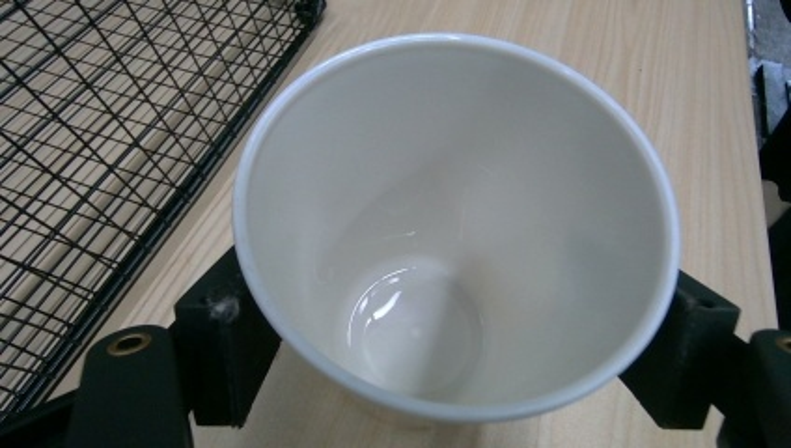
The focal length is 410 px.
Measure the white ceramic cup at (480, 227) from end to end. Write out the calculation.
Real size ≈ 5.9 cm
Edge pixels: (234, 227), (678, 227)
Apparent size = 678 - 234 = 444 px
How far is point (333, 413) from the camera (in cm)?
14.0
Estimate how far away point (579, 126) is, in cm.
6.8
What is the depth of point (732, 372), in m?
0.06
